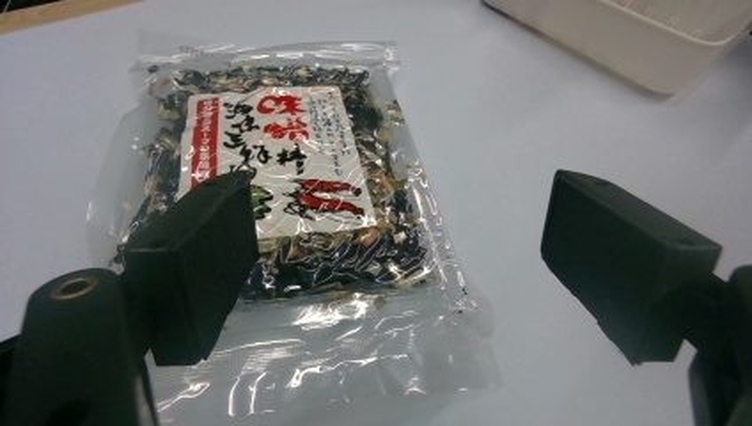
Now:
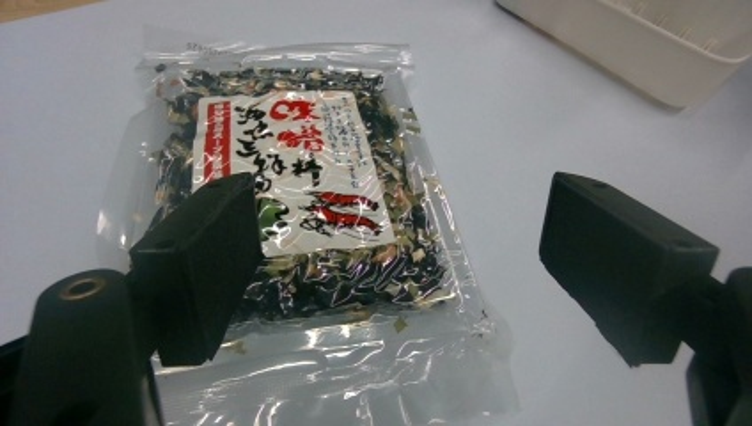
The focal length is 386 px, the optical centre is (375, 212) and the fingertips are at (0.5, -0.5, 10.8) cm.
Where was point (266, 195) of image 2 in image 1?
[252, 183]
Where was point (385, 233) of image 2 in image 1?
[367, 217]
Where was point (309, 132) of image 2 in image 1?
[295, 124]
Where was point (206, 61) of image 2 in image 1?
[197, 62]
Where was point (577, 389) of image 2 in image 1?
[560, 365]
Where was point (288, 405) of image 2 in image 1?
[269, 377]
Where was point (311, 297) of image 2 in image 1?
[293, 277]
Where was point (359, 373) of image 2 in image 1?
[338, 347]
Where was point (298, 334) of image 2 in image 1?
[280, 311]
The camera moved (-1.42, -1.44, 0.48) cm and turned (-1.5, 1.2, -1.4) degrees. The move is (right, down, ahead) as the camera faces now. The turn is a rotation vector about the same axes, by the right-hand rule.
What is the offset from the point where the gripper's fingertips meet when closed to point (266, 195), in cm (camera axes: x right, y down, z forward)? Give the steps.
In image 1: (252, 183)
Lens distortion: small
Without the rotation = (252, 183) rotated by (1.5, -1.2, 1.4) degrees = (244, 169)
Shift in y = 169 - 195 = -26 px
Pixels from centre = 169 - 212 = -43 px
Depth = (focal length * move down - pixels from centre * move ahead) / shift = (386 * (-1.44) - (-43) * 0.48) / (-26) = (-555.84 - (-20.64)) / (-26) = -535.2 / (-26) = 20.6 cm
Right of the camera = (x - centre x) * depth / focal length = (266 - 375) * 20.6 / 386 = -5.8 cm
Down from the camera = (y - centre y) * depth / focal length = (195 - 212) * 20.6 / 386 = -0.9 cm
From the fingertips = (right, down, depth) - fingertips = (-5.8, -0.9, 20.6) - (0.5, -0.5, 10.8) = (-6.3, -0.4, 9.8) cm
Between the fingers? no
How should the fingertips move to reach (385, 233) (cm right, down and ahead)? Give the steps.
In image 1: (367, 217)
Lens distortion: small
Without the rotation = (367, 217) rotated by (1.5, -1.2, 1.4) degrees = (359, 207)
Shift in x = 359 - 385 = -26 px
Pixels from centre = 359 - 375 = -16 px
Depth = (focal length * move right - pixels from centre * move ahead) / shift = (386 * (-1.42) - (-16) * 0.48) / (-26) = (-548.12 - (-7.68)) / (-26) = -540.44 / (-26) = 20.8 cm
Right of the camera = (x - centre x) * depth / focal length = (385 - 375) * 20.8 / 386 = 0.5 cm
Down from the camera = (y - centre y) * depth / focal length = (233 - 212) * 20.8 / 386 = 1.1 cm
From the fingertips = (right, down, depth) - fingertips = (0.5, 1.1, 20.8) - (0.5, -0.5, 10.8) = (0.0, 1.6, 10.0) cm
Between the fingers? no
